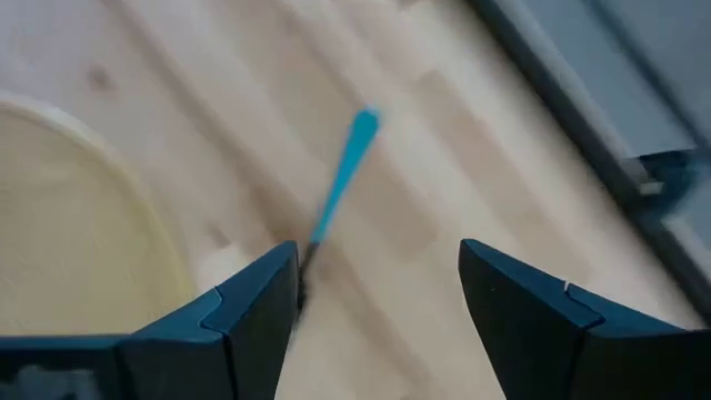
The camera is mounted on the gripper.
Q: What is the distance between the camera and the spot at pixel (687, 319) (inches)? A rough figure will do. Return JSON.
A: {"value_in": 13}
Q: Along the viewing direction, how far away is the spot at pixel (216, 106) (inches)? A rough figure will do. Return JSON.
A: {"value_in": 11}
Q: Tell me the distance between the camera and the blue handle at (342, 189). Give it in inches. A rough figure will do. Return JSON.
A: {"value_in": 11}
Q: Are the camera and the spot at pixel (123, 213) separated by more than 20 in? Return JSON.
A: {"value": false}
